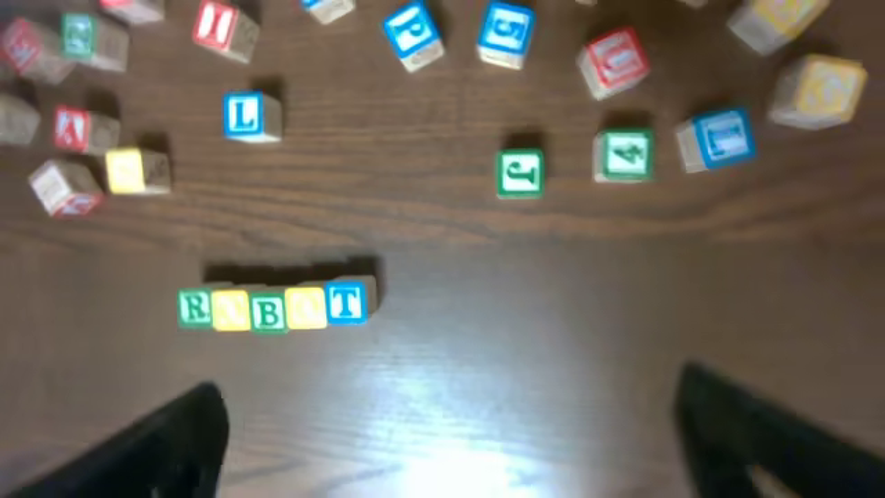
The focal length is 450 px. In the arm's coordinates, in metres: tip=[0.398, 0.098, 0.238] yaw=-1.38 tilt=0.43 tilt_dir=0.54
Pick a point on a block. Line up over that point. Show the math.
Block: pixel (412, 35)
Spot straight below the gripper: (490, 285)
Error right in the picture: about -0.051 m
Error up in the picture: about 0.172 m
Picture right, in the arm's axes = (cos(yaw), sin(yaw)) = (cos(-1.38), sin(-1.38)) = (0.190, -0.982)
Picture up, in the arm's axes = (-sin(yaw), cos(yaw)) = (0.982, 0.190)
Move = error right * picture right + error up * picture up = -0.051 * (0.190, -0.982) + 0.172 * (0.982, 0.190) = (0.159, 0.083) m
New position = tip + move = (0.398, 0.098) + (0.159, 0.083) = (0.557, 0.181) m
Length of the move = sqrt(0.159^2 + 0.083^2) = 0.179 m
Lined up before moving (within 0.02 m)? 0.179 >= 0.02, so no
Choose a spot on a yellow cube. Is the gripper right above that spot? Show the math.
Yellow cube: pixel (140, 177)
Spot straight below the gripper: (490, 285)
Error right in the picture: about -0.265 m
Error up in the picture: about 0.080 m
Picture right, in the arm's axes = (cos(yaw), sin(yaw)) = (cos(-1.38), sin(-1.38)) = (0.190, -0.982)
Picture up, in the arm's axes = (-sin(yaw), cos(yaw)) = (0.982, 0.190)
Move = error right * picture right + error up * picture up = -0.265 * (0.190, -0.982) + 0.080 * (0.982, 0.190) = (0.028, 0.275) m
New position = tip + move = (0.398, 0.098) + (0.028, 0.275) = (0.426, 0.373) m
Length of the move = sqrt(0.028^2 + 0.275^2) = 0.276 m
Lined up (within 0.02 m)? 0.276 >= 0.02, so no
